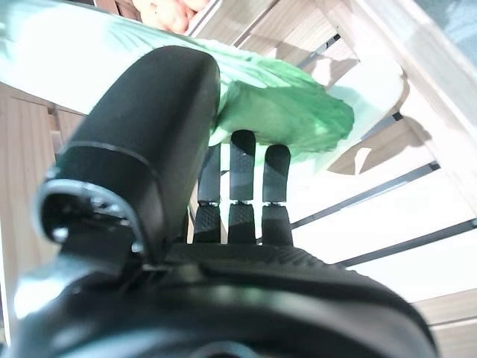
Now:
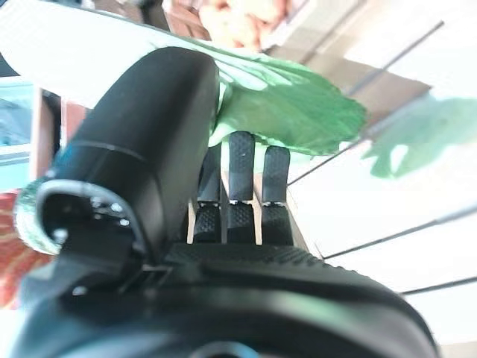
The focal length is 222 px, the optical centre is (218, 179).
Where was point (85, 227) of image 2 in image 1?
on the gripper
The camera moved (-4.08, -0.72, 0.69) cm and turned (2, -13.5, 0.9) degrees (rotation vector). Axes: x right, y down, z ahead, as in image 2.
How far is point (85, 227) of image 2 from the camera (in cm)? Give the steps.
Same point in image 1: it moves with the camera, so can't triangulate
Depth ≈ 5.5 cm
